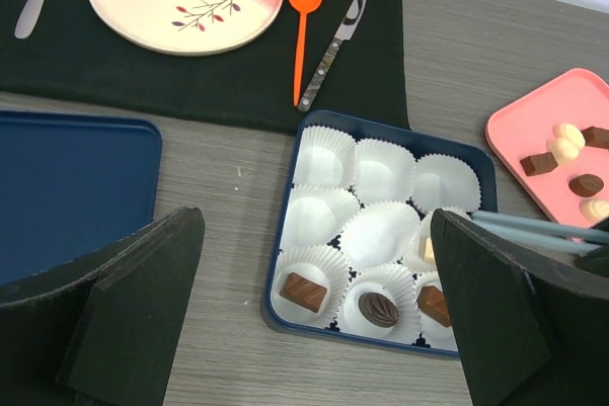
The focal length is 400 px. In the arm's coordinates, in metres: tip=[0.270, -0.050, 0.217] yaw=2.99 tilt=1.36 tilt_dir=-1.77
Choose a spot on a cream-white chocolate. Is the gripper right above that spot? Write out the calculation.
Cream-white chocolate: pixel (563, 130)
Spot straight below the gripper: (271, 302)
Error right in the picture ≈ 0.327 m
Error up in the picture ≈ 0.199 m
Picture right, in the arm's axes = (cos(yaw), sin(yaw)) = (cos(2.99), sin(2.99)) = (-0.989, 0.151)
Picture up, in the arm's axes = (-sin(yaw), cos(yaw)) = (-0.151, -0.989)
Move = error right × picture right + error up × picture up = 0.327 × (-0.989, 0.151) + 0.199 × (-0.151, -0.989) = (-0.353, -0.147) m
New position = tip + move = (0.270, -0.050) + (-0.353, -0.147) = (-0.083, -0.197) m
Distance to move = √((-0.353)² + (-0.147)²) = 0.382 m
Lined up (within 0.02 m)? 0.382 ≥ 0.02, so no
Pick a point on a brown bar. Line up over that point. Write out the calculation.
Brown bar: pixel (302, 292)
Spot straight below the gripper: (271, 302)
Error right in the picture ≈ 0.023 m
Error up in the picture ≈ 0.008 m
Picture right, in the arm's axes = (cos(yaw), sin(yaw)) = (cos(2.99), sin(2.99)) = (-0.989, 0.151)
Picture up, in the arm's axes = (-sin(yaw), cos(yaw)) = (-0.151, -0.989)
Move = error right × picture right + error up × picture up = 0.023 × (-0.989, 0.151) + 0.008 × (-0.151, -0.989) = (-0.024, -0.004) m
New position = tip + move = (0.270, -0.050) + (-0.024, -0.004) = (0.246, -0.054) m
Distance to move = √((-0.024)² + (-0.004)²) = 0.024 m
Lined up to begin with (within 0.02 m)? 0.024 ≥ 0.02, so no
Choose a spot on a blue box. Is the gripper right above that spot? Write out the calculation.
Blue box: pixel (422, 145)
Spot straight below the gripper: (271, 302)
Error right in the picture ≈ 0.132 m
Error up in the picture ≈ 0.143 m
Picture right, in the arm's axes = (cos(yaw), sin(yaw)) = (cos(2.99), sin(2.99)) = (-0.989, 0.151)
Picture up, in the arm's axes = (-sin(yaw), cos(yaw)) = (-0.151, -0.989)
Move = error right × picture right + error up × picture up = 0.132 × (-0.989, 0.151) + 0.143 × (-0.151, -0.989) = (-0.152, -0.121) m
New position = tip + move = (0.270, -0.050) + (-0.152, -0.121) = (0.118, -0.171) m
Distance to move = √((-0.152)² + (-0.121)²) = 0.194 m
Lined up (within 0.02 m)? 0.194 ≥ 0.02, so no
